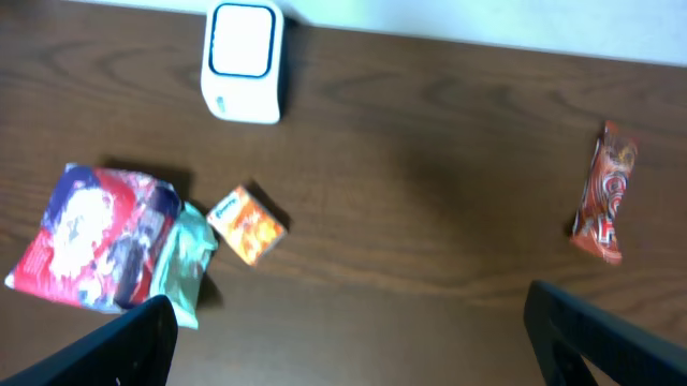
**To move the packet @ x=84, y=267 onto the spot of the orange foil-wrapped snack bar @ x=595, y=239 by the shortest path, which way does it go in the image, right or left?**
right

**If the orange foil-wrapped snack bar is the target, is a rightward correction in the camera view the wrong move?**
no

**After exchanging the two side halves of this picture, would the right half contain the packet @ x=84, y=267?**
yes

